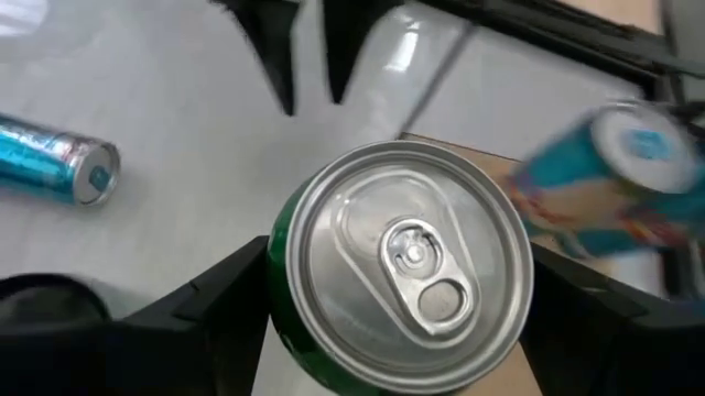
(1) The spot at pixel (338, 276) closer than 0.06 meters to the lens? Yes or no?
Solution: no
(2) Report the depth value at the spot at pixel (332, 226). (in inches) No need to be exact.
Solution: 3 inches
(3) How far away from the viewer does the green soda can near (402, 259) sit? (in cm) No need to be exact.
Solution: 8 centimeters
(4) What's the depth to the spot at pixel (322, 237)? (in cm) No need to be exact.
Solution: 8 centimeters
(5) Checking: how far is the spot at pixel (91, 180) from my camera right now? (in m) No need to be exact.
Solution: 0.25 meters
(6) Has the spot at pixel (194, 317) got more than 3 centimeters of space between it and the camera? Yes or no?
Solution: yes
